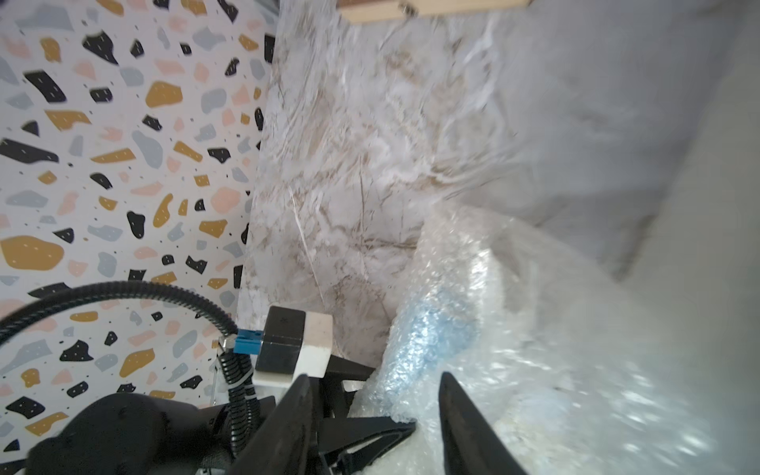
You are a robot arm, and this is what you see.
> In this wrist-cam shot, is the bubble wrap sheet at (584, 419) right of the fingers? Yes or no?
yes
> What's the remaining forward stroke to the bubble wrap sheet at (584, 419), in cm?
4.1
